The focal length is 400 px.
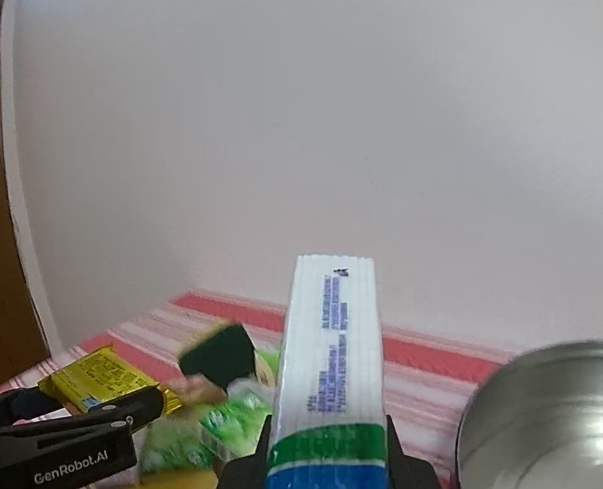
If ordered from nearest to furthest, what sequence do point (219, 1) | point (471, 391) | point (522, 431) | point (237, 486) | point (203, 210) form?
point (237, 486) < point (522, 431) < point (471, 391) < point (219, 1) < point (203, 210)

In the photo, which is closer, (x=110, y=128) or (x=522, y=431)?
(x=522, y=431)

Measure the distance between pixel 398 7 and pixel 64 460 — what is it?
47.6 cm

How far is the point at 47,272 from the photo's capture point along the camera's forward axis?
1.410m

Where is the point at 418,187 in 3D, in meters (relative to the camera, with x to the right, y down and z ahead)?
(0.127, -0.066, 0.422)

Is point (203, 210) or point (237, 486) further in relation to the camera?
point (203, 210)

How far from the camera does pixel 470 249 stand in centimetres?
39.8

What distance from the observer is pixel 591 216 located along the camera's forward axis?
12.02 inches

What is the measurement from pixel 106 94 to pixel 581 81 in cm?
89.2

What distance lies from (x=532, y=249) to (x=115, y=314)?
1018 mm

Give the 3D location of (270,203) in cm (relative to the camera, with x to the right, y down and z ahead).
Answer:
(-4.4, -5.9, 56.1)

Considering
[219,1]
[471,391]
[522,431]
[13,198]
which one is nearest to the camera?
[522,431]

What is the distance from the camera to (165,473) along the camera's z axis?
8.74 inches

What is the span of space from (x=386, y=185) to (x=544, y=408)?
0.293 metres

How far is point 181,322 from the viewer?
22.11 inches

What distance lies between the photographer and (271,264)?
586mm

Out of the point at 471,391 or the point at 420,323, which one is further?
the point at 420,323

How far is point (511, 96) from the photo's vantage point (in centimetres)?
33.2

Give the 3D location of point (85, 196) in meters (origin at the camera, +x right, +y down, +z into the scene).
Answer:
(-0.590, -0.156, 0.966)

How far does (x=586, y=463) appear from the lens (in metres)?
0.195

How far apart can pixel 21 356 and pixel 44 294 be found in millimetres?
319

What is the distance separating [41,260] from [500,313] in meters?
1.713

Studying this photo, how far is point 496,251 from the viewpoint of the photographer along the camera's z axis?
0.380 m
